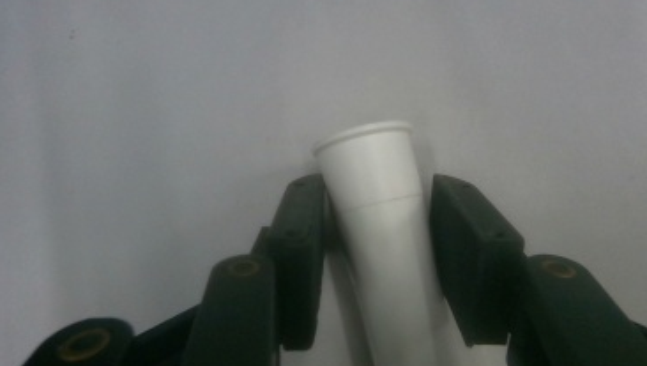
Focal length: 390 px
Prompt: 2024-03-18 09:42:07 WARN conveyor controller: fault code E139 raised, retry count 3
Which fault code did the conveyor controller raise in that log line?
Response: The conveyor controller raised fault code E139.

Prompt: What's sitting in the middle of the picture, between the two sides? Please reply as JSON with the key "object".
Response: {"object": "a smooth white tube-like item with a rimmed end"}

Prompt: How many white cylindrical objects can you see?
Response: Just one.

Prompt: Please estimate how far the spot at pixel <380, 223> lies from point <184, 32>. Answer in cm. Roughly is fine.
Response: Approximately 9 centimetres.

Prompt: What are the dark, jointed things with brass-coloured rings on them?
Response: They are the fingers of a gripper.

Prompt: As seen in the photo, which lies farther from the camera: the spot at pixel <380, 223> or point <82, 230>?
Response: Farther: point <82, 230>

